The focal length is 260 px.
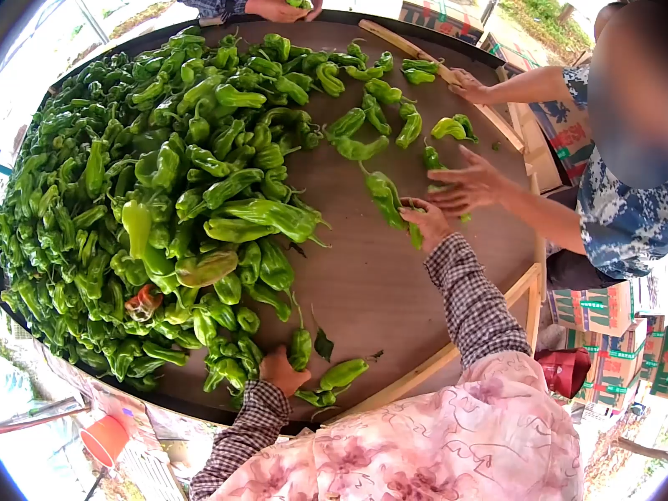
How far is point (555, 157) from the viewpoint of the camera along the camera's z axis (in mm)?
783

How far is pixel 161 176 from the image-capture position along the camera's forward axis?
0.355m

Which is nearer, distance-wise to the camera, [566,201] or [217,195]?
[217,195]

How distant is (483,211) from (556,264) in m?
0.611

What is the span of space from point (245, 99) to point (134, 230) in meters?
0.319

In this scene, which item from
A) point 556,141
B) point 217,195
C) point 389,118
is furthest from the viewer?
point 556,141

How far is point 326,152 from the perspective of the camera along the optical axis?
21.48 inches

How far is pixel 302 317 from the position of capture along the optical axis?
0.485m

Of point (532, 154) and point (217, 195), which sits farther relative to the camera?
point (532, 154)

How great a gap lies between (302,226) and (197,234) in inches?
8.00

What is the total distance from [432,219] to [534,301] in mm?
409

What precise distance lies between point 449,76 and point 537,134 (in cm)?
61.1

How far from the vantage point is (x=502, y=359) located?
9.62 inches

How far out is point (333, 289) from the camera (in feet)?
1.658

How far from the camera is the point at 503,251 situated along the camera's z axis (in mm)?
538

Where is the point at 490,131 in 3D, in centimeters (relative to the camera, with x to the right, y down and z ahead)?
(45.6, -35.5, 59.6)

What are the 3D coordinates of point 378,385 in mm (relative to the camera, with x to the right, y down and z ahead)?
(94, 288, 489)

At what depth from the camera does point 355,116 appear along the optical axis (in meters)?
0.499

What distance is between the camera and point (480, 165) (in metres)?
0.445

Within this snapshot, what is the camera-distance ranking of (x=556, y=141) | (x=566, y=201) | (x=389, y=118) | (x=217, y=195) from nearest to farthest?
(x=217, y=195) → (x=389, y=118) → (x=566, y=201) → (x=556, y=141)

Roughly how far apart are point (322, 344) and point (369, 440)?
27.9cm

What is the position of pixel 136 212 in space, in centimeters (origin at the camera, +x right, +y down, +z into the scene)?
(-32.2, -6.5, 32.6)

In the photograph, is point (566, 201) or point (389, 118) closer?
point (389, 118)
